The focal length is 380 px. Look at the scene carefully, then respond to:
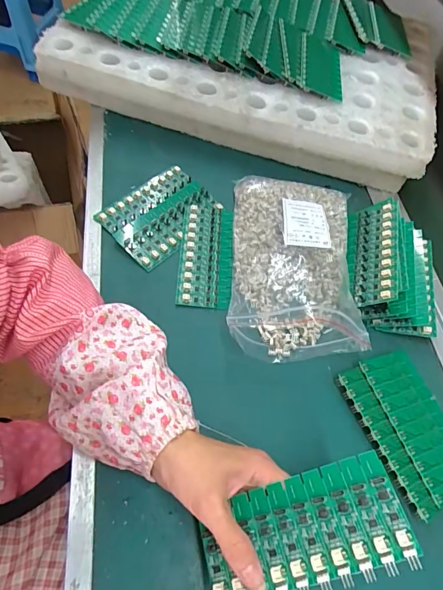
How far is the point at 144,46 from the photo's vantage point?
55.4cm

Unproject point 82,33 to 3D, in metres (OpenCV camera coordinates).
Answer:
(-0.201, -0.378, 0.555)

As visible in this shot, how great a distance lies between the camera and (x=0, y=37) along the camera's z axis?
5.963 ft

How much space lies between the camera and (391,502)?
0.251m

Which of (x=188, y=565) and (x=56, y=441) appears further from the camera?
(x=56, y=441)

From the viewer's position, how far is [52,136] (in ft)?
3.377

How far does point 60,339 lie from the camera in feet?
1.069

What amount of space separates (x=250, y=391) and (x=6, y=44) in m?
2.198

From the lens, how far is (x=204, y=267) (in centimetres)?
44.7

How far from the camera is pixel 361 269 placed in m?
0.440

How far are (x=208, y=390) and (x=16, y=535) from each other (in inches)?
9.98

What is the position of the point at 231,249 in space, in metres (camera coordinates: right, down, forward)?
(0.012, -0.054, 0.462)

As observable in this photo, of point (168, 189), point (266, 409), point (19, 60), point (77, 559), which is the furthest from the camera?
point (19, 60)

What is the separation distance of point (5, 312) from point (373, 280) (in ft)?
1.201

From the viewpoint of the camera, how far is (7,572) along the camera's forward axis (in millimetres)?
380

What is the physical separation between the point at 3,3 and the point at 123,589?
7.498 feet

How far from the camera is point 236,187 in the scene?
0.511m

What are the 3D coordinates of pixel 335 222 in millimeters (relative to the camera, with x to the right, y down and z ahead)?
(140, -89, 473)

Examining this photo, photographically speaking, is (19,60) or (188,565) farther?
(19,60)

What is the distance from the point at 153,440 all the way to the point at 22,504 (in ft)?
0.767

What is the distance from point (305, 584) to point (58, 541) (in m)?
0.309

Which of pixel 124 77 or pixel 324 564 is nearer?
pixel 324 564

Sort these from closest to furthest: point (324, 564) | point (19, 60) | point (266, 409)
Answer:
point (324, 564) → point (266, 409) → point (19, 60)
